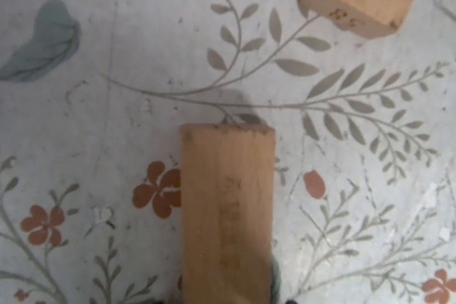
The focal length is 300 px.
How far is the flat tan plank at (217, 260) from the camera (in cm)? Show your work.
Physical span ≈ 2.5 cm
Edges: (182, 260), (272, 261)
Apparent span = √((272 − 182)² + (261 − 260)²) = 90 px
Distance from the camera = focal length × physical span ÷ apparent span = 300 × 2.5 ÷ 90 = 8.3 cm
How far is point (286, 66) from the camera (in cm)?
9.0
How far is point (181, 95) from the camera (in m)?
0.088
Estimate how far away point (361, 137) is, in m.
0.096
